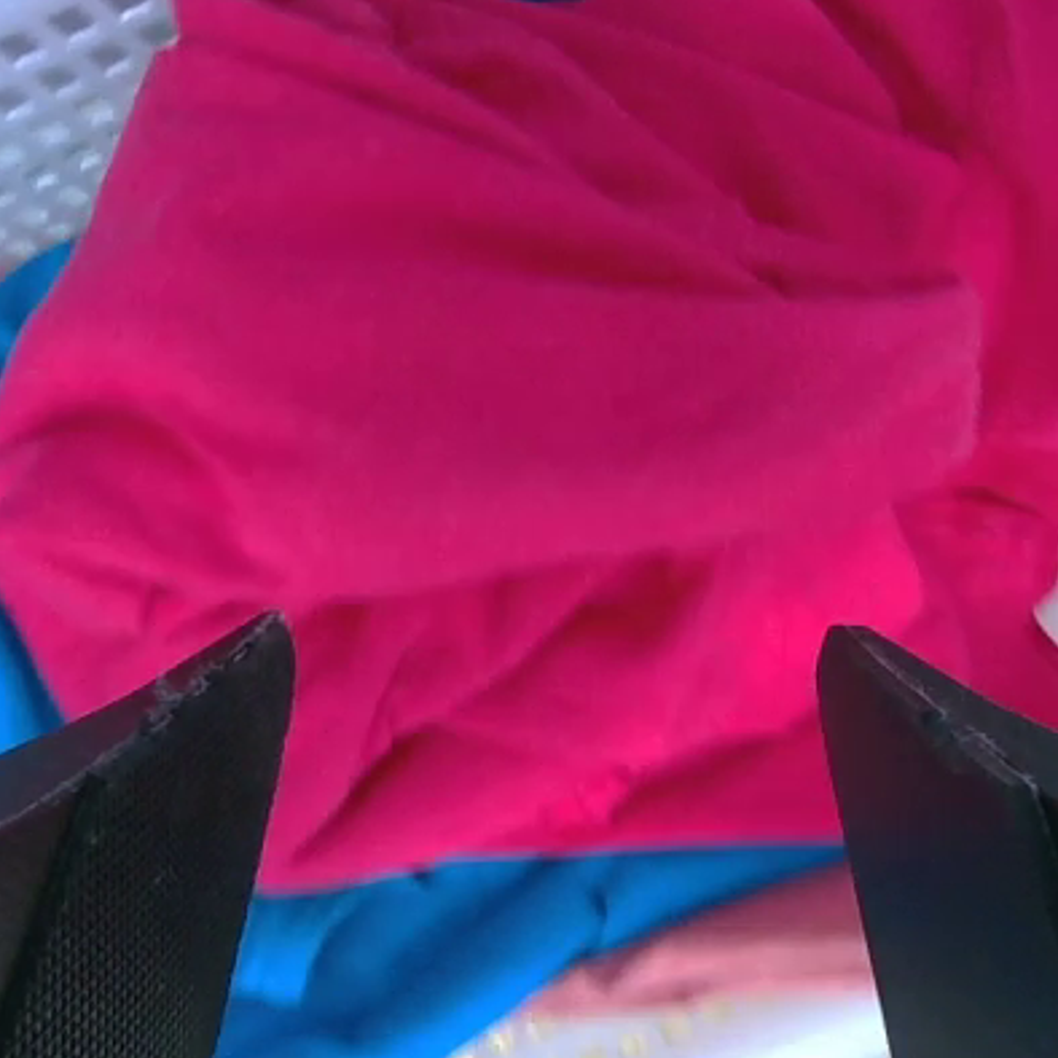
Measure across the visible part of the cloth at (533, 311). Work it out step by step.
Actual size ≈ 18.6 cm
Opposite edges: (506, 2), (581, 850)
Size in the image = √((581 - 506)² + (850 - 2)²) = 851 px
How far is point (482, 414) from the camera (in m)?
0.19
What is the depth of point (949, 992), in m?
0.11
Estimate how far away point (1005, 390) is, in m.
0.24
